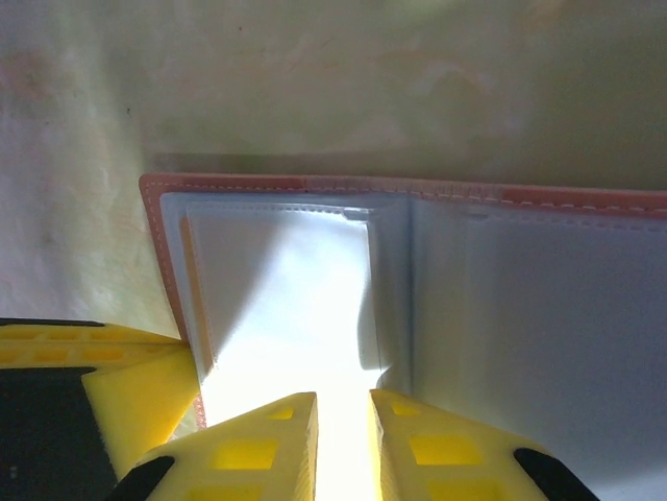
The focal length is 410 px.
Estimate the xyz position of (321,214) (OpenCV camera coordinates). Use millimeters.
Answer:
(-3, -7, 83)

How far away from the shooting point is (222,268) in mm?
104

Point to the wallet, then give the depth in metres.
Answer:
[469, 314], 0.075 metres

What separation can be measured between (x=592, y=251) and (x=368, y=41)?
0.057 metres

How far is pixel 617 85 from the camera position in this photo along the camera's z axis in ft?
0.206

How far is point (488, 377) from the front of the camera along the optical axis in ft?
0.251

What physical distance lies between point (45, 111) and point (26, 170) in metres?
0.036

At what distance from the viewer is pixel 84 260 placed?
165mm

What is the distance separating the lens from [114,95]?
125 mm

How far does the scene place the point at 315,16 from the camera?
85 mm

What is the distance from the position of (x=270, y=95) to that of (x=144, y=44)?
0.152 ft

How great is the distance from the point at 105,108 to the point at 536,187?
0.422 feet

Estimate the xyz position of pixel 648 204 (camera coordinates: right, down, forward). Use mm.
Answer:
(50, -8, 64)

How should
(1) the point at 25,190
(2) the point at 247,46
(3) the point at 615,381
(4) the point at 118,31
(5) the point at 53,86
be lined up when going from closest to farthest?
1. (3) the point at 615,381
2. (2) the point at 247,46
3. (4) the point at 118,31
4. (5) the point at 53,86
5. (1) the point at 25,190

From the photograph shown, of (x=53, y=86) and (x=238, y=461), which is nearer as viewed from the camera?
(x=238, y=461)

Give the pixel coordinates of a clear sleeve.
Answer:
[282,303]

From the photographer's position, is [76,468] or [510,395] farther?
[76,468]

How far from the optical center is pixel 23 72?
148 mm

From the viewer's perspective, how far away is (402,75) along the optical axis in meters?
0.079

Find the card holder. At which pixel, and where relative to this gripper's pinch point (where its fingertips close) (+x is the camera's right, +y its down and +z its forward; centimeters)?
(521, 314), offset (3.0, -2.5, -2.3)
